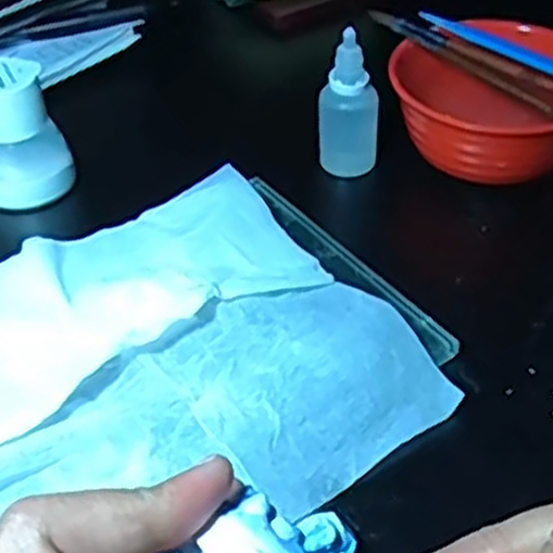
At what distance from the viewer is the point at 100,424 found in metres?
0.314

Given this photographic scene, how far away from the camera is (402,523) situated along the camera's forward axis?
30.3cm

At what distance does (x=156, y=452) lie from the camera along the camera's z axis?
0.311 metres

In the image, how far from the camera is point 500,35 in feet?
1.501

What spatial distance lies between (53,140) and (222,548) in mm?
313

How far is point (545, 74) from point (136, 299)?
23.1 cm

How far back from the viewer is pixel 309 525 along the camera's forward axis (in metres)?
0.274

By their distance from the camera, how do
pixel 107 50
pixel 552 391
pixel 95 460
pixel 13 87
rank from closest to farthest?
1. pixel 95 460
2. pixel 552 391
3. pixel 13 87
4. pixel 107 50

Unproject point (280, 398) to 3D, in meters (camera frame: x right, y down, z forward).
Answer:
(0.002, 0.047, 0.326)

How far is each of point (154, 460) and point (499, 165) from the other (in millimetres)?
223

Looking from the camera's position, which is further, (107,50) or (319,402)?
(107,50)

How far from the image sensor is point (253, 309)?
0.354 meters

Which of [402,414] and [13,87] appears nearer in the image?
[402,414]

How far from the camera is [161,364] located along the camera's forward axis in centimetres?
34.2

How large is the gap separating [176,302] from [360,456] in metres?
0.097

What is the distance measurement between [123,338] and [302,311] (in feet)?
0.238

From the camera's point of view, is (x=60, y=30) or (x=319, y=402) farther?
(x=60, y=30)

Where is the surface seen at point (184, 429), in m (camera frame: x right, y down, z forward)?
(-0.034, 0.057, 0.317)

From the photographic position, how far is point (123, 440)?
0.312 metres

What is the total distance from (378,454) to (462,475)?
0.033 meters

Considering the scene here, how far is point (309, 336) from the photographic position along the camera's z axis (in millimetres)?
344

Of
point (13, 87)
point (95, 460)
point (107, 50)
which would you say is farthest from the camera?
point (107, 50)

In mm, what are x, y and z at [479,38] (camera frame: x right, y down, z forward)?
(108, -126, 456)
